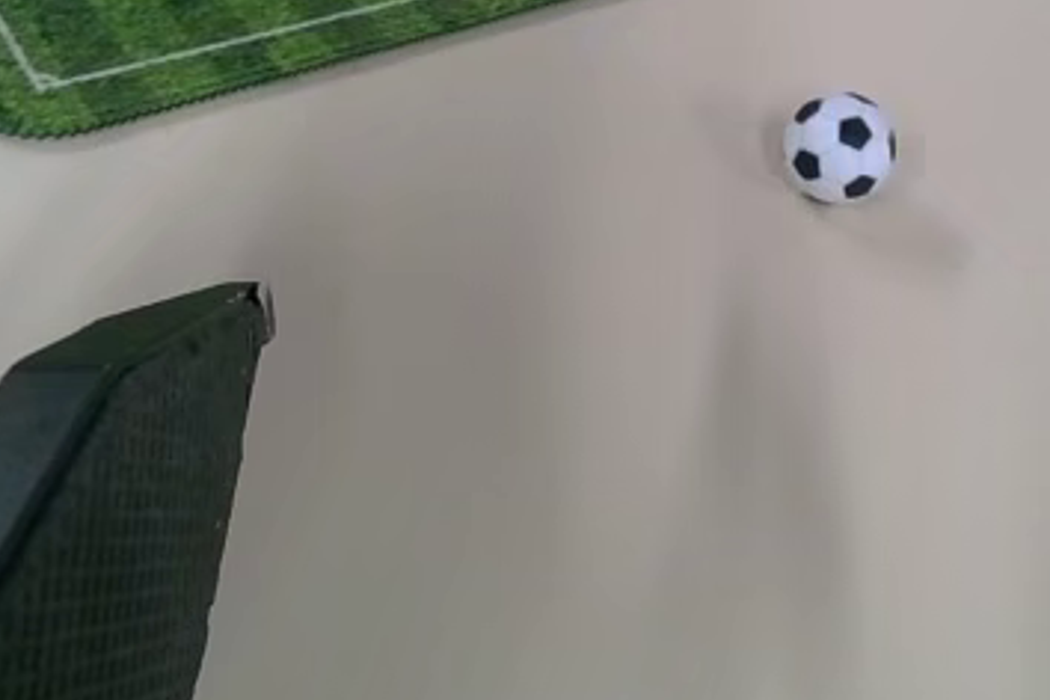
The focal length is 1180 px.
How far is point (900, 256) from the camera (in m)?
0.23
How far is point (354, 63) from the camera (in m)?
0.25
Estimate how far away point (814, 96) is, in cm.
26.5
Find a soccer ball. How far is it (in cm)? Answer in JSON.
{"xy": [837, 146], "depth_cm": 23.8}
